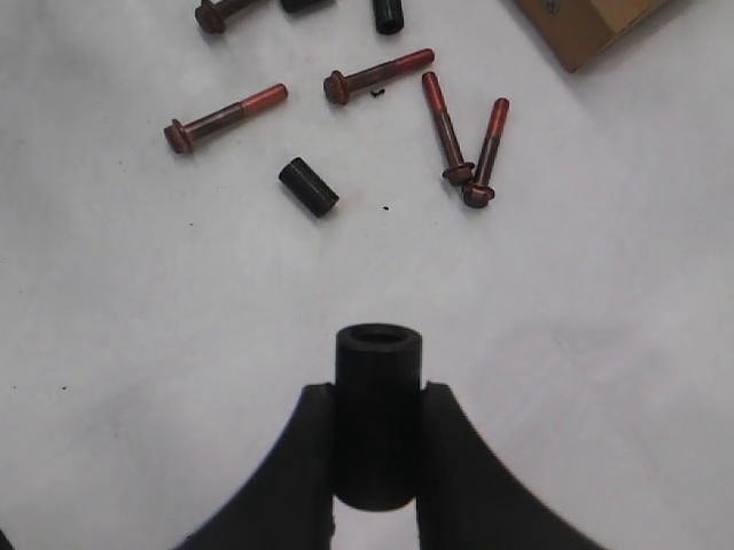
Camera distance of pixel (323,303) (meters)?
Its depth is about 0.337 meters.
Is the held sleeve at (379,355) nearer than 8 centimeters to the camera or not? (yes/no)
no
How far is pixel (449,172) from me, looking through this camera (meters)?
About 0.351 meters.
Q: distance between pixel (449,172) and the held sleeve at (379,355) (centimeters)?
Approximately 26.0 centimeters.
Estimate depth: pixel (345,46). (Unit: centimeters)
About 36.2 centimeters.
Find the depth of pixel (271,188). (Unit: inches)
Looks like 13.4 inches.
